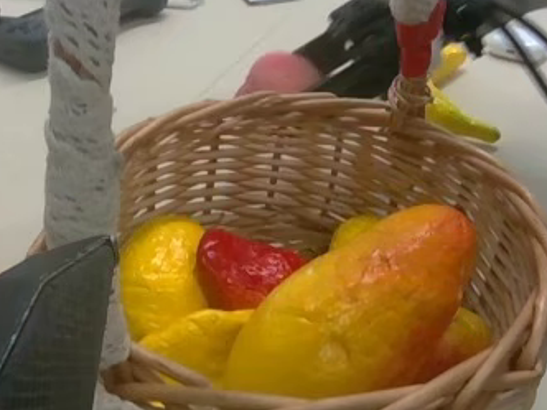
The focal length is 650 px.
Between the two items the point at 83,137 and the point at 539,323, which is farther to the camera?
the point at 539,323

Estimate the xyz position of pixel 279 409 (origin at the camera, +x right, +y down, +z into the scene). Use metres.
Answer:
(0.001, 0.051, 0.160)

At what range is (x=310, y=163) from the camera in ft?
1.095

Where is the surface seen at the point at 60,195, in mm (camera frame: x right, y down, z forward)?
(-49, -2, 148)

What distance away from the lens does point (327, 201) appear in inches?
13.46

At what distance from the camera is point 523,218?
0.241 meters

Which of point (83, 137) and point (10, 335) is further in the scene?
point (83, 137)

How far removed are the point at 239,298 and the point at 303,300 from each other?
0.065 metres

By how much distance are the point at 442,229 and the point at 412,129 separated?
0.066 meters

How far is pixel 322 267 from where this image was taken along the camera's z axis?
22.1 cm

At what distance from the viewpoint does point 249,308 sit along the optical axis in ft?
0.882

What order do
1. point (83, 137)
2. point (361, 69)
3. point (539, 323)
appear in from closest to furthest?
point (83, 137)
point (539, 323)
point (361, 69)

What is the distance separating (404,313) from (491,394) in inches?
1.56

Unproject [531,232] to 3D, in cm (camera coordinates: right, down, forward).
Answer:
(9.3, 1.0, 23.4)

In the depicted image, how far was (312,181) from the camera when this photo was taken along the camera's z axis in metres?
0.339

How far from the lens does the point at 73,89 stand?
13.8 centimetres

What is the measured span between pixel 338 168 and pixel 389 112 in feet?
0.167

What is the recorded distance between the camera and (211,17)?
0.745m

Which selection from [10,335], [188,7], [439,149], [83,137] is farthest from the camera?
[188,7]

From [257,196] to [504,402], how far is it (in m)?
0.186

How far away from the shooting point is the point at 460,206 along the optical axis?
285 mm

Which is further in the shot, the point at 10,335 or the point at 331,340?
the point at 331,340
